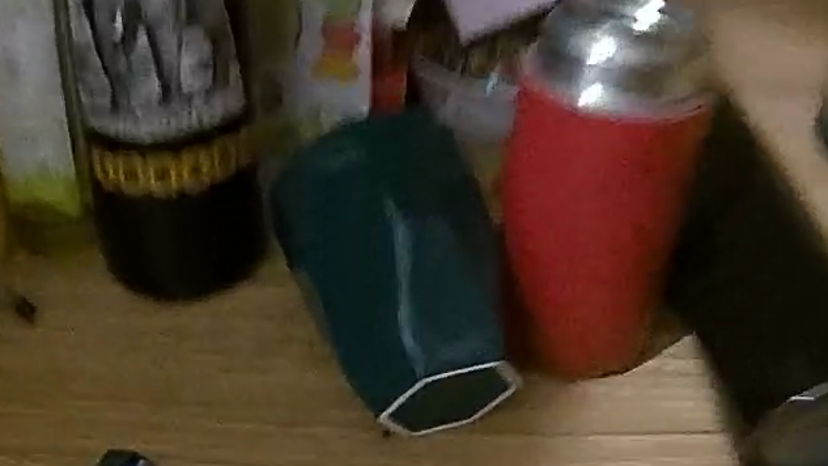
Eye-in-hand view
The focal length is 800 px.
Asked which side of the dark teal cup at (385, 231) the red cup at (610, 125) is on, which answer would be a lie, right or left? left
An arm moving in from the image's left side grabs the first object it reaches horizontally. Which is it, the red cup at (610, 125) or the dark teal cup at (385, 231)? the dark teal cup
